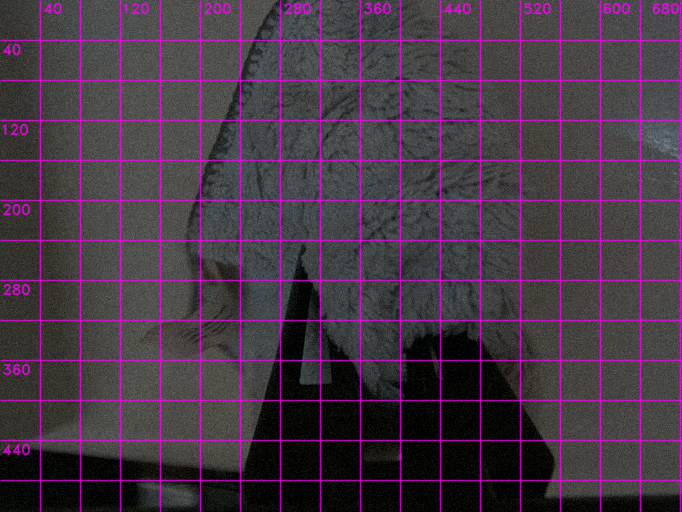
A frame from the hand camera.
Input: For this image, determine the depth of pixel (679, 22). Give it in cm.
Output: 14.8 cm
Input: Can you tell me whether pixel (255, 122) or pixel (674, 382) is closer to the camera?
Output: Pixel (255, 122)
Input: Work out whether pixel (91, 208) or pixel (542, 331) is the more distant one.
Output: Pixel (91, 208)
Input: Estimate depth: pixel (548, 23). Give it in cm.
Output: 15.8 cm
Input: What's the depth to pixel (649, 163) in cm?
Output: 15.8 cm
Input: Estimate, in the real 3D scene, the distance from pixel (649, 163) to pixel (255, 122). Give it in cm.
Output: 13.5 cm
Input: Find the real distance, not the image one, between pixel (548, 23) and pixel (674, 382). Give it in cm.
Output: 13.6 cm
